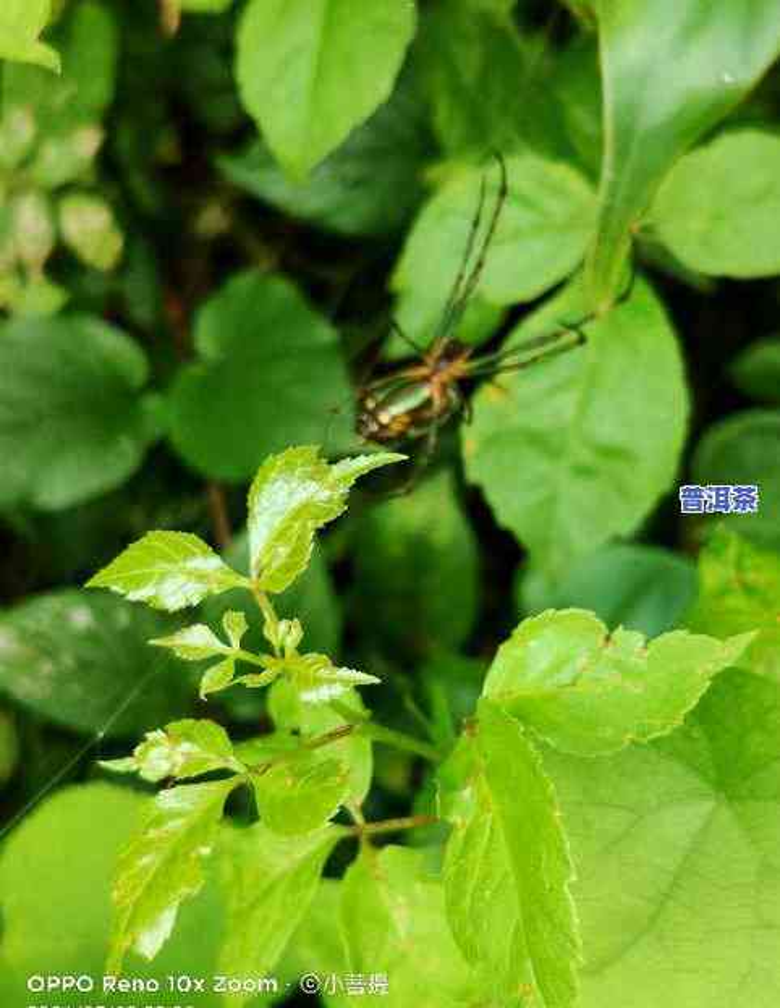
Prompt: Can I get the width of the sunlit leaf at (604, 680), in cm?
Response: Roughly 1.5 centimetres.

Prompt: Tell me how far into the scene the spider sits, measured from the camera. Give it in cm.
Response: Roughly 24.9 centimetres.

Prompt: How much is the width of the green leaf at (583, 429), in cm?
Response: Roughly 2.9 centimetres.

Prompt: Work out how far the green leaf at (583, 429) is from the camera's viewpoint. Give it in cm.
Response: Roughly 24.5 centimetres.

